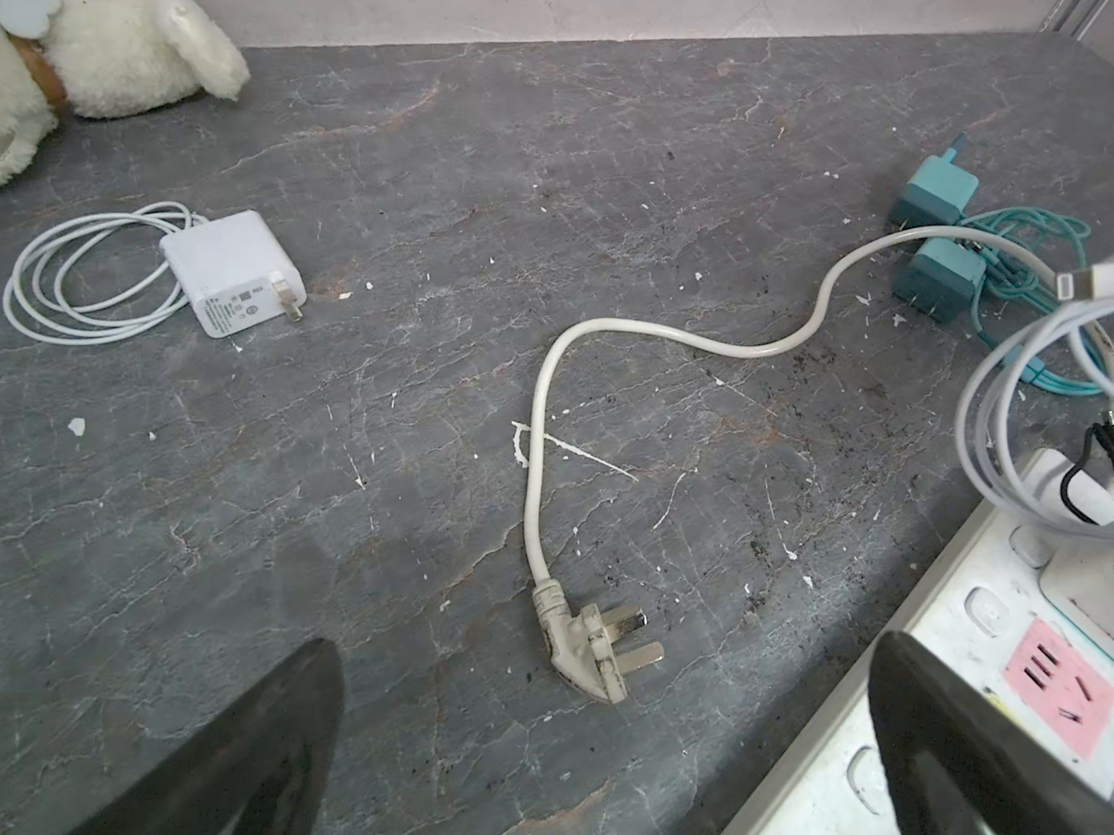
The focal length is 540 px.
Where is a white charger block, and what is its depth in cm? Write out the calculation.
Position in the image: (230, 265)
Endpoints: (217, 219), (251, 325)
Size in the image = √((251 - 217)² + (325 - 219)²) = 111 px
Actual size ≈ 5.8 cm
Depth = focal length × actual size / size in the image = 540 × 5.8 / 111 = 28.2 cm
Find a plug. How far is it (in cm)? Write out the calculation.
Position in the image: (937, 195)
Endpoints: (916, 171), (967, 204)
Size in the image = √((967 - 916)² + (204 - 171)²) = 61 px
Actual size ≈ 4.1 cm
Depth = focal length × actual size / size in the image = 540 × 4.1 / 61 = 36.3 cm
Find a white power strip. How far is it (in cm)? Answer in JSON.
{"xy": [814, 820], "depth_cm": 17.6}
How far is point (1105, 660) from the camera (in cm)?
21.6
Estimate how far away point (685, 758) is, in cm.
20.7
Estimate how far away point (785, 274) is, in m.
0.364
